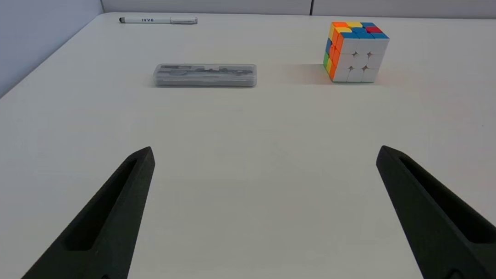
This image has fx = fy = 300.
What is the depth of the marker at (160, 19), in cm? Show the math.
Real size ≈ 14.7 cm
Opposite edges: (119, 19), (197, 20)
Apparent size = √((197 - 119)² + (20 - 19)²) = 78 px
Distance from the camera = focal length × real size / apparent size = 300 × 14.7 / 78 = 56.5 cm
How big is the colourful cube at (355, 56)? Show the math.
Real size ≈ 7.3 cm
Opposite edges: (355, 81), (356, 22)
Apparent size = √((356 - 355)² + (81 - 22)²) = 59 px
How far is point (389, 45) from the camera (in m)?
0.47
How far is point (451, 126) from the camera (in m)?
0.30
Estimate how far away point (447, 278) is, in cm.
7.8
